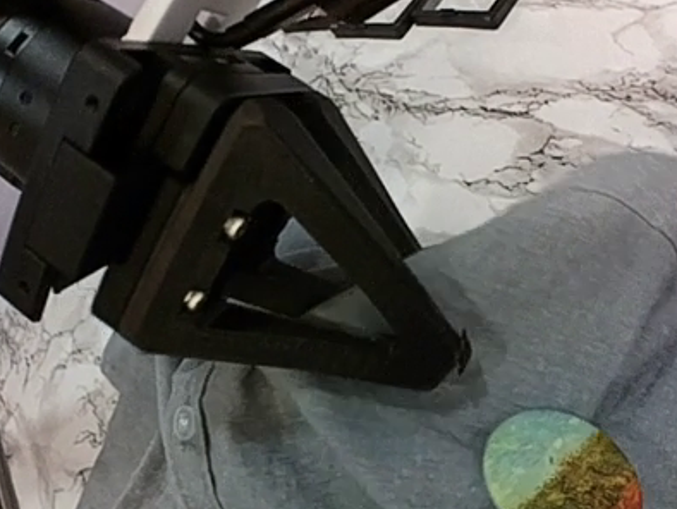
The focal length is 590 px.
Between point 213,270 and point 672,253, the one lying at greater depth is point 672,253.
Between point 603,219 and point 181,353, the one lying at greater depth is point 603,219.
Between point 129,451 and point 368,131, the one lying at greater depth is point 368,131.
The distance of point 213,270 from point 488,61 is about 26.6 centimeters.
Point 488,61 appears at a camera distance of 33.2 centimeters.
The distance from point 603,219 to point 181,353 is 12.8 centimeters.
